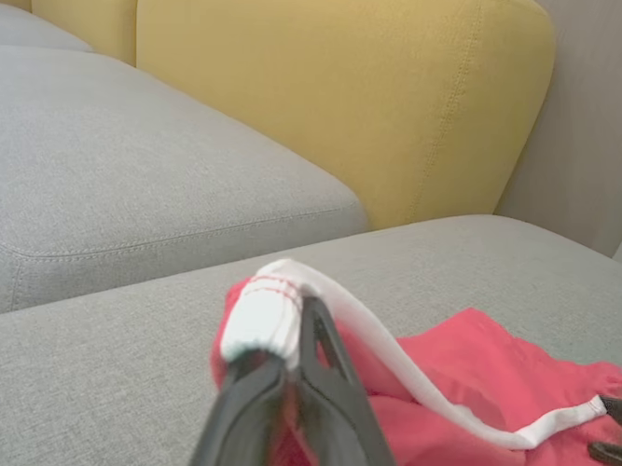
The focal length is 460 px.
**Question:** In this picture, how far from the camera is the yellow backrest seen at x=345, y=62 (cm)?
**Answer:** ~83.0 centimetres

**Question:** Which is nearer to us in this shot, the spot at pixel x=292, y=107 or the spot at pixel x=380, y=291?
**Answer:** the spot at pixel x=380, y=291

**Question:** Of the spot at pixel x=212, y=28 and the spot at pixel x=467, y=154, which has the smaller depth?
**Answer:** the spot at pixel x=467, y=154

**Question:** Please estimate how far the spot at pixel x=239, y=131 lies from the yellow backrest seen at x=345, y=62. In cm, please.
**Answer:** ~22.9 centimetres

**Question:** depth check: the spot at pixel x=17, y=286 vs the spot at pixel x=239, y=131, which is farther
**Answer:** the spot at pixel x=239, y=131

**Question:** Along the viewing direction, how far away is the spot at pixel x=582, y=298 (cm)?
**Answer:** ~47.8 centimetres

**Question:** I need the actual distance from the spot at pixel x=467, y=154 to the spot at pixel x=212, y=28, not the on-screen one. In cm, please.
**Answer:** ~70.3 centimetres

